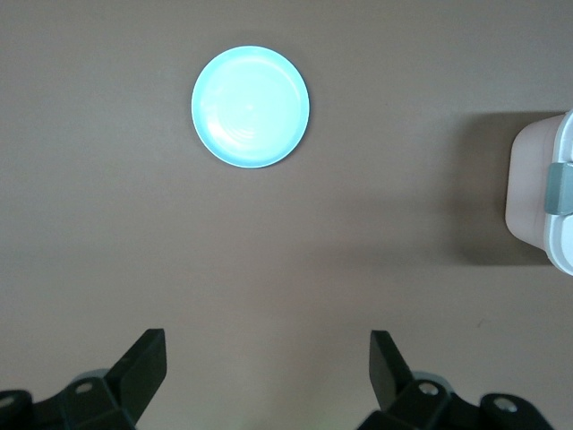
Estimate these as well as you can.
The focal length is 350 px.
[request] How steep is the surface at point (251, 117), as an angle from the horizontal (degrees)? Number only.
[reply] 2
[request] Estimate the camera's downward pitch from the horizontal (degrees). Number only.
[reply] 82
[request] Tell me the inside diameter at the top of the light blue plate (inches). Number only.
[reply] 7
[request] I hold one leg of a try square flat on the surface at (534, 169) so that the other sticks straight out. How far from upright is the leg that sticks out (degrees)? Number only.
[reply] 82
